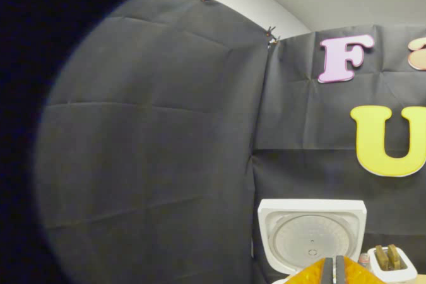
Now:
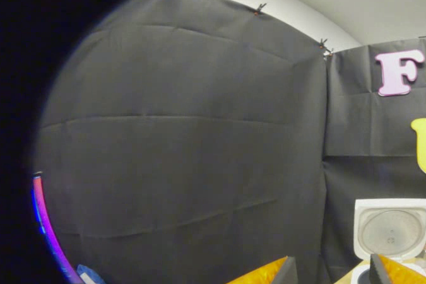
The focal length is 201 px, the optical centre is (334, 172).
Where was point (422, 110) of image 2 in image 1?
[365, 97]
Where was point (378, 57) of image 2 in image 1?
[323, 43]
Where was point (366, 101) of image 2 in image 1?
[304, 89]
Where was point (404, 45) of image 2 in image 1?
[354, 31]
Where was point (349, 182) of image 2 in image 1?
[280, 180]
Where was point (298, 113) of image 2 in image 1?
[225, 101]
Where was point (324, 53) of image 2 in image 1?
[270, 41]
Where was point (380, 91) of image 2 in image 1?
[320, 78]
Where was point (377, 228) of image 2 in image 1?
[293, 236]
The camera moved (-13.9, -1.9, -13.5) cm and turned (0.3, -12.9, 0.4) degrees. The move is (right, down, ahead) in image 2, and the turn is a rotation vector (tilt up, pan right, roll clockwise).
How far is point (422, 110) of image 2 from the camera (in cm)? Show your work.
Same point in image 1: (365, 97)
Lens distortion: too large to triangulate
Depth ≈ 97.6 cm
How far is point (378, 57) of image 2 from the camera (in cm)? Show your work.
Same point in image 1: (323, 43)
Lens distortion: too large to triangulate
Depth ≈ 112.3 cm
